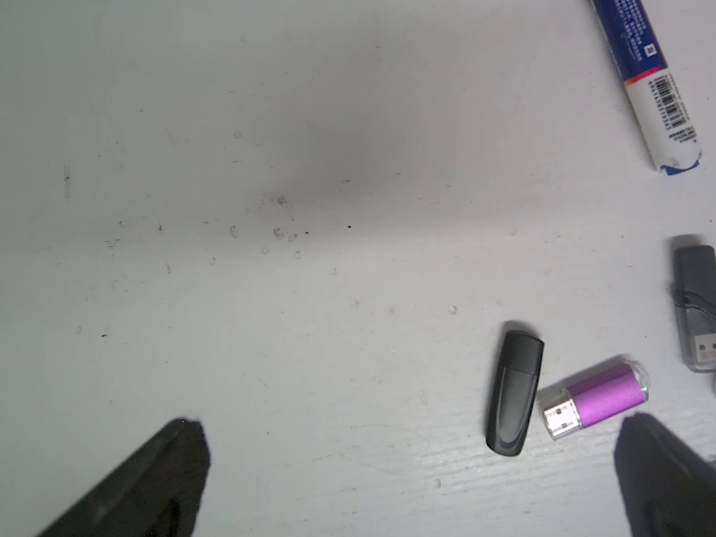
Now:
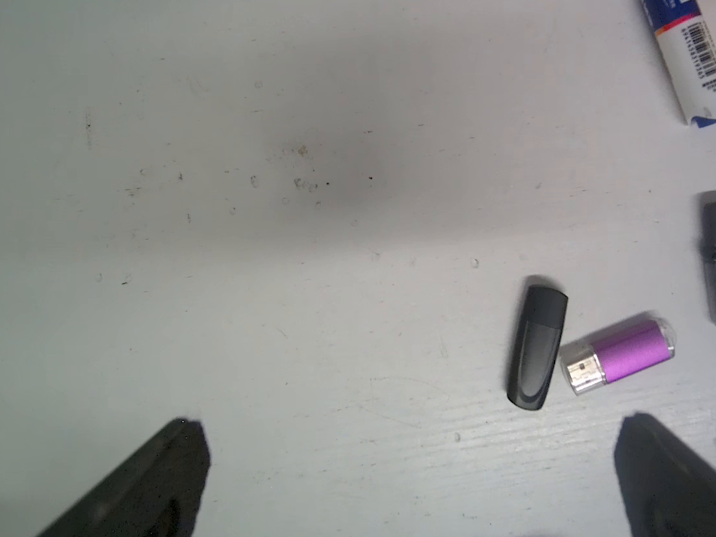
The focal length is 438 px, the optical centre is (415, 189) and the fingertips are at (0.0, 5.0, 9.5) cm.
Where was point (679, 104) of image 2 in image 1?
[649, 151]
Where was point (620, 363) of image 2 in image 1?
[595, 407]
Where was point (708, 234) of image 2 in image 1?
[679, 278]
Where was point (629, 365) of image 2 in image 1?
[604, 409]
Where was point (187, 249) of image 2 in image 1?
[167, 299]
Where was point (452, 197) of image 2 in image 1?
[430, 244]
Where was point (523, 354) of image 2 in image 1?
[501, 400]
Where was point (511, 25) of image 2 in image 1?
[485, 75]
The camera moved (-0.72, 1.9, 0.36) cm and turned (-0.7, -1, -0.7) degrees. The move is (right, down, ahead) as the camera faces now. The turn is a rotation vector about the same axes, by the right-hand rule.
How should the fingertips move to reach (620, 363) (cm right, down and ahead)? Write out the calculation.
Match in image 1: (595, 407)
Lens distortion: small, but non-square pixels can throw off triangulation
Depth by eye ~ 19.8 cm
Right of the camera ~ 9.3 cm
Down from the camera ~ 7.4 cm
Offset = (right, down, depth) - fingertips = (9.3, 7.4, 19.8) - (0.0, 5.0, 9.5) = (9.3, 2.4, 10.3) cm
Would closing now pinch that exact spot? no
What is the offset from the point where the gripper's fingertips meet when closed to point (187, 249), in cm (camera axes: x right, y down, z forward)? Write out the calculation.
Match in image 1: (167, 299)
Lens distortion: small, but non-square pixels can throw off triangulation
Depth by eye ~ 21.3 cm
Right of the camera ~ -11.1 cm
Down from the camera ~ 2.7 cm
Offset = (right, down, depth) - fingertips = (-11.1, 2.7, 21.3) - (0.0, 5.0, 9.5) = (-11.1, -2.3, 11.8) cm
Would closing now pinch that exact spot? no
